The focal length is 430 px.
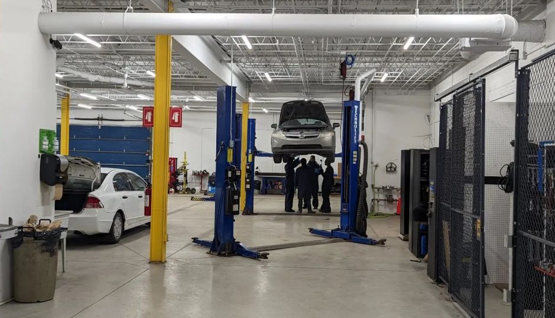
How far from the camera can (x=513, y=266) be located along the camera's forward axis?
3694 millimetres

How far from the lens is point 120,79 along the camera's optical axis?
16259 millimetres

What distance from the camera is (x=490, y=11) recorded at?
9071 millimetres

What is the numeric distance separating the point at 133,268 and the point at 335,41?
7510 millimetres

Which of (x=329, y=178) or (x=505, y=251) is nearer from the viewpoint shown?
(x=505, y=251)

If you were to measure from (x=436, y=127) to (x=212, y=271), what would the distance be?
440 inches

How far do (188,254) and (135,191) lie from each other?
224cm

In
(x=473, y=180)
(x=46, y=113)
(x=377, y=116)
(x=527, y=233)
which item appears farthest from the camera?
(x=377, y=116)

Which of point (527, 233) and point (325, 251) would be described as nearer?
point (527, 233)

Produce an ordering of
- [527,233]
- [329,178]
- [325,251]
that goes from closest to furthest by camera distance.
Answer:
[527,233] → [325,251] → [329,178]

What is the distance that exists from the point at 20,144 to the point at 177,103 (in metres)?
15.5

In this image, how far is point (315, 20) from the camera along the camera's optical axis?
561cm

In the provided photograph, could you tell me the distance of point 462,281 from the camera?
5007 mm

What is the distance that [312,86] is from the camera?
1768 centimetres

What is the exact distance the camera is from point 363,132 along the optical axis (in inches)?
655

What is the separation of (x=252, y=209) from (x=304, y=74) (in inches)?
203

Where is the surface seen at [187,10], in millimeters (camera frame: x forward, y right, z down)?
(9043, -1876, -3071)

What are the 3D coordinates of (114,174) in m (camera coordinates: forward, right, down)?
(8.47, -3.16, 0.30)

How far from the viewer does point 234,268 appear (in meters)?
6.69

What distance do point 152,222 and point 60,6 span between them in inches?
220

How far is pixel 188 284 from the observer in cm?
575

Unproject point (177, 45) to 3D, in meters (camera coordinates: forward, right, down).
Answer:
(8.49, -1.96, -2.21)

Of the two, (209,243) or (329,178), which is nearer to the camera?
(209,243)
